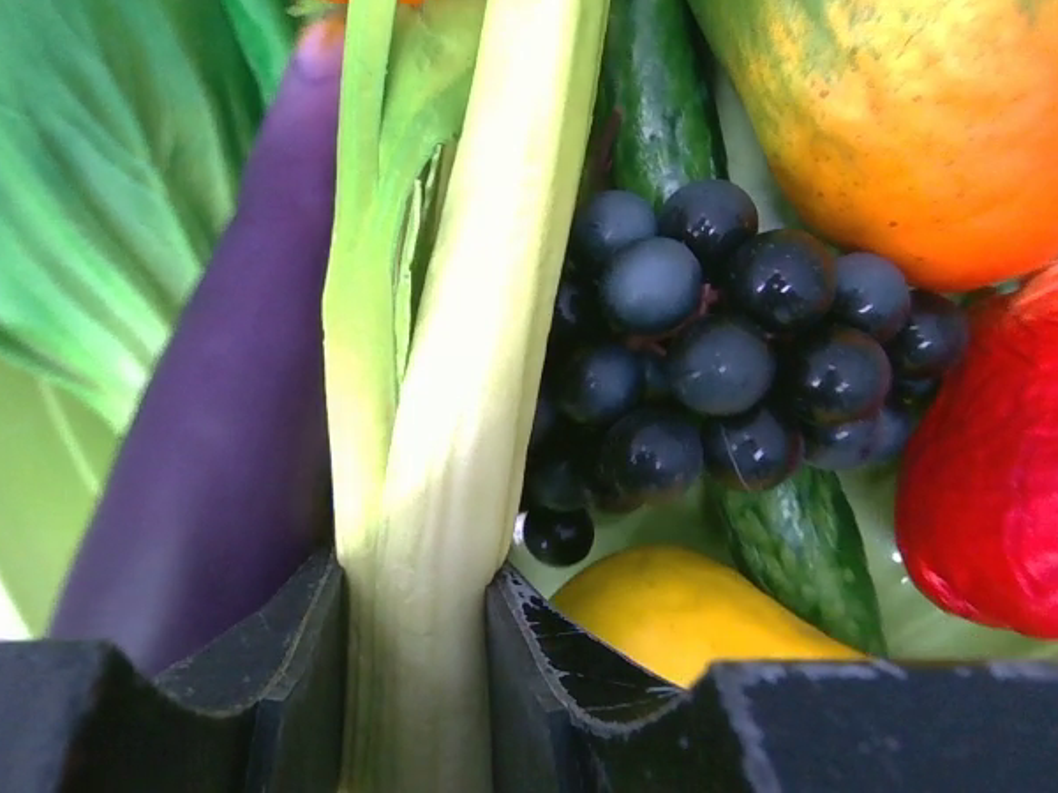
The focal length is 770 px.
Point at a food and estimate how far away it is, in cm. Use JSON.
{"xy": [1028, 489], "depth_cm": 12.9}
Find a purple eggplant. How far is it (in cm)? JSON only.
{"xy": [208, 527], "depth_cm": 12.8}
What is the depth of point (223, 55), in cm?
19.6
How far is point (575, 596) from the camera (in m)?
0.17
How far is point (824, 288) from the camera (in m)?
0.13
